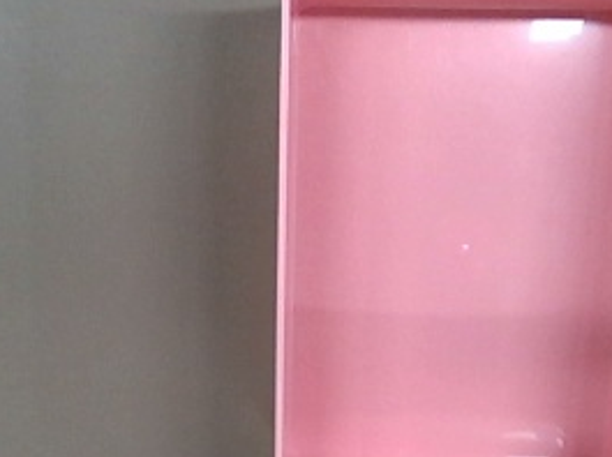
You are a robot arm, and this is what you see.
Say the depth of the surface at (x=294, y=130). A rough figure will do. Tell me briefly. Somewhere near 0.57m.
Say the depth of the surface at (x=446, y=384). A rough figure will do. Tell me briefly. Somewhere near 0.60m.
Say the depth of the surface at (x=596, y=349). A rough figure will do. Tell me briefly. Somewhere near 0.60m.
